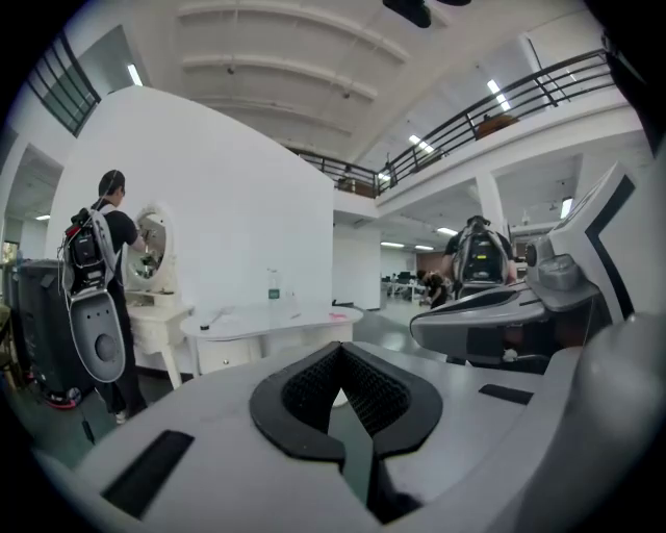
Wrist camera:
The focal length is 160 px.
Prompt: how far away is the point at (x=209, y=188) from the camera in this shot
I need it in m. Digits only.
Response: 0.99

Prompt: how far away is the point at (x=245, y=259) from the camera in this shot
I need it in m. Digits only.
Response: 1.13

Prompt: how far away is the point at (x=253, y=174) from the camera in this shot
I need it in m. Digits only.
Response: 1.14

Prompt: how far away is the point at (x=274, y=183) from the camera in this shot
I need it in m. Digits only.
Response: 1.22

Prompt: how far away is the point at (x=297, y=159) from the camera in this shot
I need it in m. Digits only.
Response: 1.31

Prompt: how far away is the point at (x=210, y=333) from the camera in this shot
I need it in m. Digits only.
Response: 0.58

